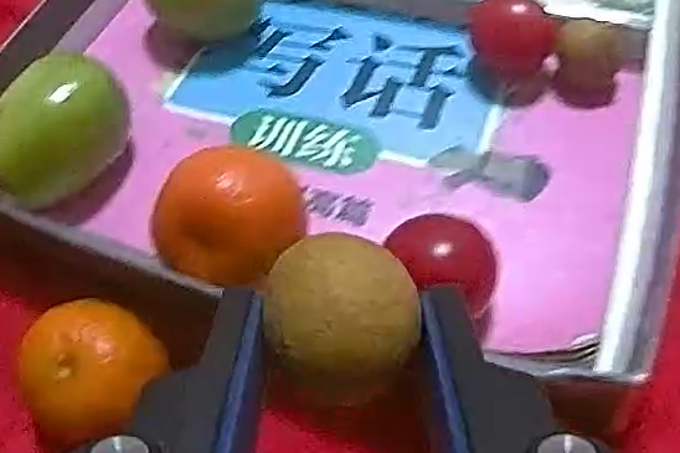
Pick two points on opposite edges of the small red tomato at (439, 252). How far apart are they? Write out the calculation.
Real size ≈ 2.9 cm
Edge pixels: (395, 228), (496, 283)
Apparent size = √((496 − 395)² + (283 − 228)²) = 115 px
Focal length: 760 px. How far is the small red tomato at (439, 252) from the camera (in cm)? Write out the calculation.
Distance = focal length × real size / apparent size = 760 × 2.9 / 115 = 19.2 cm
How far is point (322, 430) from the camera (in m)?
0.185
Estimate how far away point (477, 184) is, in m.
0.230
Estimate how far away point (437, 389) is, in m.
0.093
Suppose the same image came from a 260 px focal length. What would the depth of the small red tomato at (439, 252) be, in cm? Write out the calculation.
Distance = focal length × real size / apparent size = 260 × 2.9 / 115 = 6.6 cm
